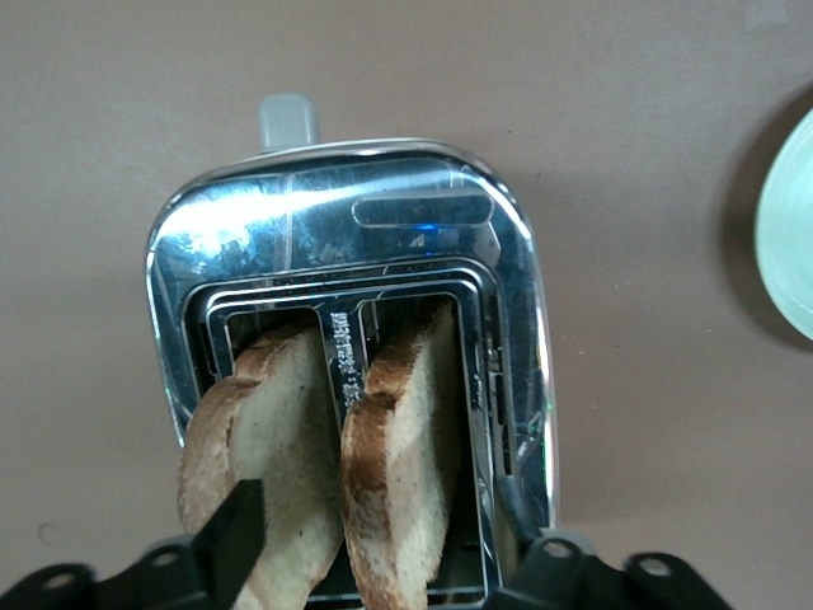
which side of the image does the mint-green plate @ [785, 200] need to move toward to line up with the gripper?
left
in terms of distance from the camera, is the bread slice @ [399, 435] farther or closer than the mint-green plate @ [785, 200]?
closer
Where the bread slice @ [399, 435] is the reference, is the mint-green plate @ [785, 200] right or left of it in the photo?
right
